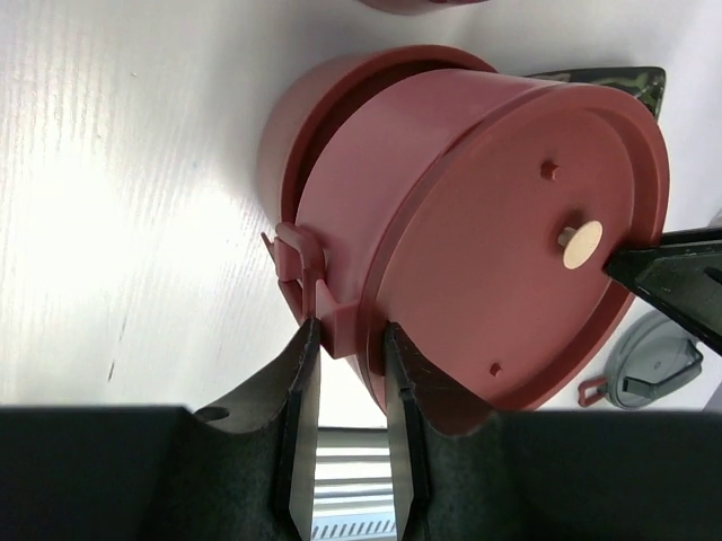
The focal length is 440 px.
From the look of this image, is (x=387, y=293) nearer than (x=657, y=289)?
Yes

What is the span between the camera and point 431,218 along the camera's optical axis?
140 mm

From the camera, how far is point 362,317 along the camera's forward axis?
13.4 cm

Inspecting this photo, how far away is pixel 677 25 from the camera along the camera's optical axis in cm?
36.6

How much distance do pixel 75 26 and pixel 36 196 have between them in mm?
94

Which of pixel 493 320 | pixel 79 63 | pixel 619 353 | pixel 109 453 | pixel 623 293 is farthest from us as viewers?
pixel 619 353

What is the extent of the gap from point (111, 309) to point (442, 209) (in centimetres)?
24.4

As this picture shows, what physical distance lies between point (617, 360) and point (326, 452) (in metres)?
0.358

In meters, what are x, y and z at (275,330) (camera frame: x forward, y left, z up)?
(0.339, 0.067, -0.043)

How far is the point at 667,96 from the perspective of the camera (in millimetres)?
393

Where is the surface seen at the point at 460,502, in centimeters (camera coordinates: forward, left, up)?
(4.9, -1.1, -2.5)

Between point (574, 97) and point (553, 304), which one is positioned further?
point (553, 304)

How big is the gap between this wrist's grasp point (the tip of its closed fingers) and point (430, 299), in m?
0.029

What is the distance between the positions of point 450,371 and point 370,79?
0.127 m

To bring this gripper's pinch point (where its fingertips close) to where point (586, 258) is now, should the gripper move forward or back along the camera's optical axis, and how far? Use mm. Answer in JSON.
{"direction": "forward", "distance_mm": 29}

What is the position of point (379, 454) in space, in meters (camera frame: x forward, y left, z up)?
(0.441, -0.017, -0.181)

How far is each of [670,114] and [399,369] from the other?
1.463 feet

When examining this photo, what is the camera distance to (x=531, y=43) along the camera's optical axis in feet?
1.060

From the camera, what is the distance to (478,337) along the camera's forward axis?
0.182m

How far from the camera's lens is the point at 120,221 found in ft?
0.876

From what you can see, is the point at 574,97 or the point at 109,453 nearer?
the point at 109,453

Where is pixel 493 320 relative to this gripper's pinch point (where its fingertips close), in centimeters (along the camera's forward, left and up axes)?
(3.2, -5.6, 0.0)

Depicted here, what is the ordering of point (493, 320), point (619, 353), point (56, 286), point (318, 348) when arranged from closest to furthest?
point (318, 348) < point (493, 320) < point (56, 286) < point (619, 353)

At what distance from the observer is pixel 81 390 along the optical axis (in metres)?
0.300

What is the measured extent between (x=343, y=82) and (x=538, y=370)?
16.0cm

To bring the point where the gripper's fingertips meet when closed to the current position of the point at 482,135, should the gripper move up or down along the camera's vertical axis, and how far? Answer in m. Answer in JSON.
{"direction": "up", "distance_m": 0.058}

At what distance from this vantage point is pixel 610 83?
33.6cm
